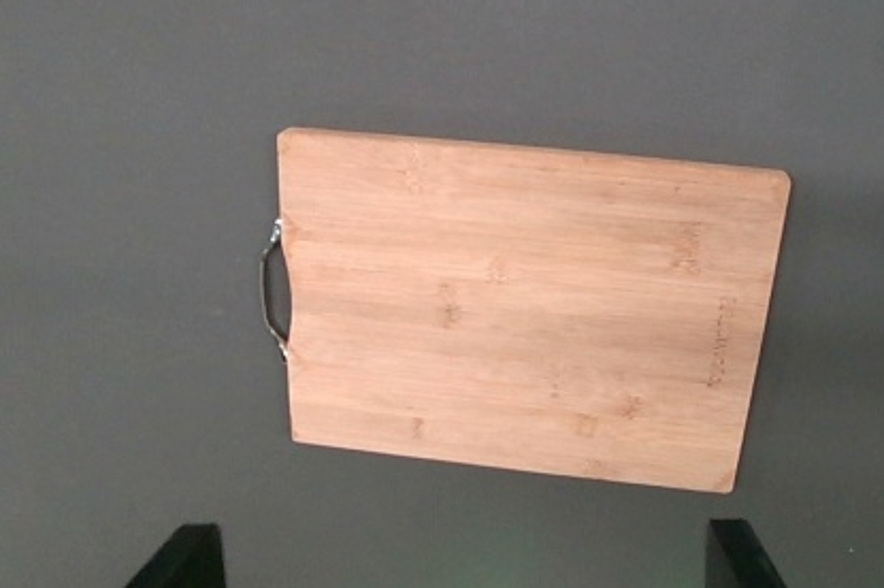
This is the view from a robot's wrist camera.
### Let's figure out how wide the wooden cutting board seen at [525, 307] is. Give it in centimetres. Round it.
Roughly 33 centimetres.

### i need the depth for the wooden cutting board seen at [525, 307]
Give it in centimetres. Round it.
Roughly 56 centimetres.

